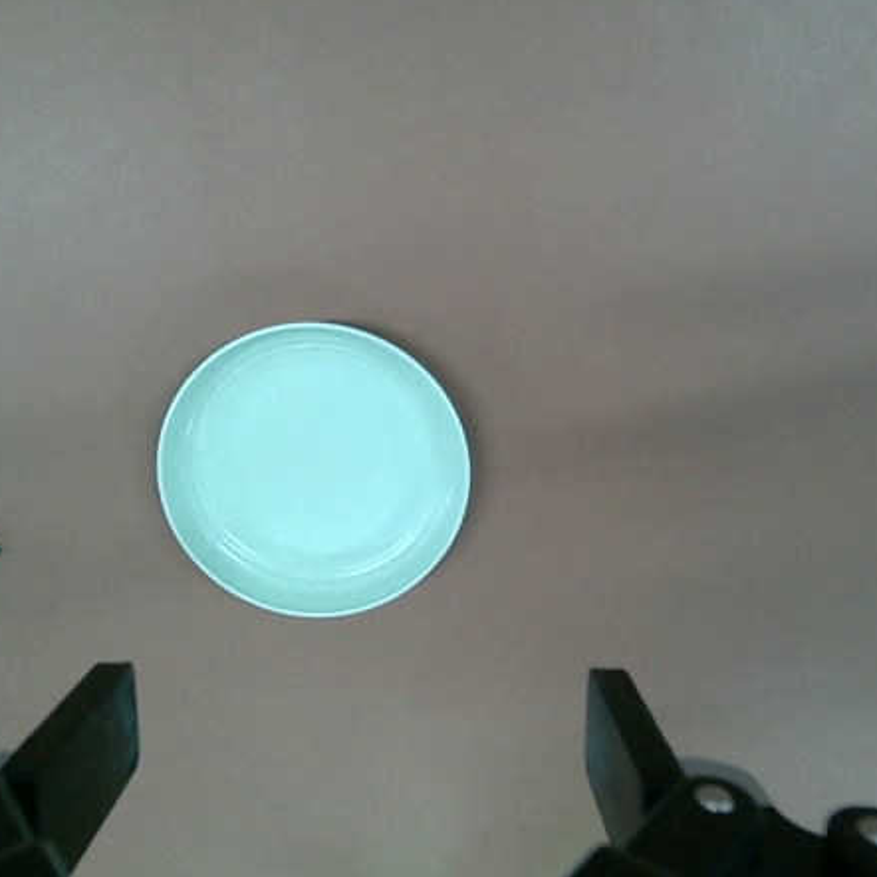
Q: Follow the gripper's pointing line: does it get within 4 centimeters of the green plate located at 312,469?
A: No.
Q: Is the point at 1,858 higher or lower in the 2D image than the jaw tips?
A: The point at 1,858 is lower in the 2D image.
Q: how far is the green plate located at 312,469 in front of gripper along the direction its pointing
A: That'd be 0.346 meters.
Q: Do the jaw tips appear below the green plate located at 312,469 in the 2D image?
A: Yes.
